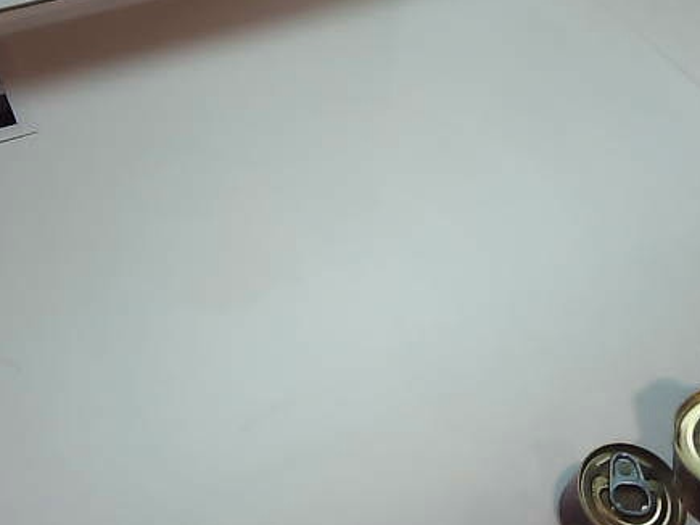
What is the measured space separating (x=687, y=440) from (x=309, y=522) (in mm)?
188

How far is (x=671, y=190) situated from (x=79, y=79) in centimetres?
45.9

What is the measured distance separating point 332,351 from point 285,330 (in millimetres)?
32

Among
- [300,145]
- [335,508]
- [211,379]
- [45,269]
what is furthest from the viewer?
[300,145]

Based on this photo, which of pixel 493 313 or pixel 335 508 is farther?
pixel 493 313

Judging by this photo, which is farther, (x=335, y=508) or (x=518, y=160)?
(x=518, y=160)

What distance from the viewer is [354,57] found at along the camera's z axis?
0.61 m

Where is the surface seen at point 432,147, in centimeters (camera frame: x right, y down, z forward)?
(6.2, -8.8, 55.6)

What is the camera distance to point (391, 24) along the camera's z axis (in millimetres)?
646

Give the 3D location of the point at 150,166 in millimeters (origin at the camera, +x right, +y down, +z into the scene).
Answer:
(-142, -68, 525)

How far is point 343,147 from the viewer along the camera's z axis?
1.804 ft

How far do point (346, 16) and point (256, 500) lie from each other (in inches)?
17.16

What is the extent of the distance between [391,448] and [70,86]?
14.86 inches

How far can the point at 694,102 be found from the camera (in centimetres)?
60.7

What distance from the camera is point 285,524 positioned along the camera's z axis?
376 mm

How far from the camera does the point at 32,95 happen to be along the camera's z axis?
22.12 inches

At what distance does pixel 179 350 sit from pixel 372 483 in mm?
139

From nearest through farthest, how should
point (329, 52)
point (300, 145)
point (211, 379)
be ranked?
point (211, 379)
point (300, 145)
point (329, 52)

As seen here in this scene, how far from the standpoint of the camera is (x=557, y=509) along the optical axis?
1.274ft

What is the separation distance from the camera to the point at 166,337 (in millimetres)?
440

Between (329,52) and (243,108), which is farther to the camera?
(329,52)

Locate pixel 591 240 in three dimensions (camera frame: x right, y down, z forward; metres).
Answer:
(0.168, -0.015, 0.508)

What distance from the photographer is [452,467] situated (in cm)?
40.0
